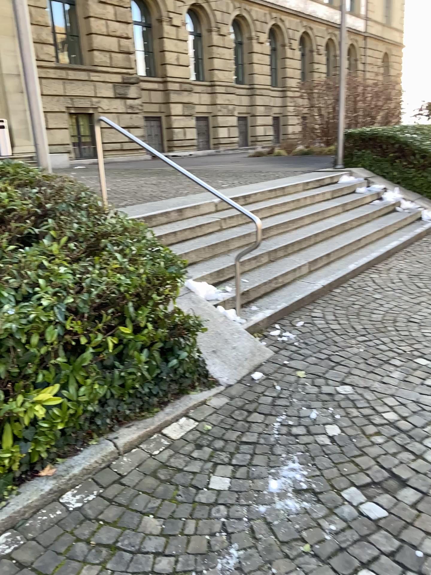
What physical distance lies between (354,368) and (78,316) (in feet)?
6.43

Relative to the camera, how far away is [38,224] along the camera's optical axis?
3.05 metres

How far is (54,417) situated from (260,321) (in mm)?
2158

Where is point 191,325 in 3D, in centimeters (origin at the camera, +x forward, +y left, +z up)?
(308, 15, -29)

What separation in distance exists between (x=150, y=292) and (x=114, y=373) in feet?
1.82

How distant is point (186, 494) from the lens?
88.7 inches

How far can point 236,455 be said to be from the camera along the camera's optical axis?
252 centimetres

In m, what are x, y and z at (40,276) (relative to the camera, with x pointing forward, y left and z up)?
(2.59, 0.95, 0.03)

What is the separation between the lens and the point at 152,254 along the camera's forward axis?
123 inches

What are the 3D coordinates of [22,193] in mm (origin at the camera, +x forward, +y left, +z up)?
(3227, 1305, 597)

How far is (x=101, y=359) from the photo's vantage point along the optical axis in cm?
258

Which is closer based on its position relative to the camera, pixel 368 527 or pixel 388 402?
pixel 368 527

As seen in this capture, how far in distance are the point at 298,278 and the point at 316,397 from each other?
2.10 m

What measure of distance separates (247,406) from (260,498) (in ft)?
2.67

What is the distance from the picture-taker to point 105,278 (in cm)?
265

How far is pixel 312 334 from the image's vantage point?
396 centimetres

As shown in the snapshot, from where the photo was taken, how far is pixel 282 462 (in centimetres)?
244

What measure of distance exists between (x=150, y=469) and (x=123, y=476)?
138 mm

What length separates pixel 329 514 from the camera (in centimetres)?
208

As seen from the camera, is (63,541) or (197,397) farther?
(197,397)

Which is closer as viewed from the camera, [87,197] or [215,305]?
[87,197]

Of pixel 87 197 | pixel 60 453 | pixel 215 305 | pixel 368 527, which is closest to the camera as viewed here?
pixel 368 527

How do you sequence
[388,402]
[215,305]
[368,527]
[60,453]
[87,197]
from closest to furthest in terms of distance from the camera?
1. [368,527]
2. [60,453]
3. [388,402]
4. [87,197]
5. [215,305]
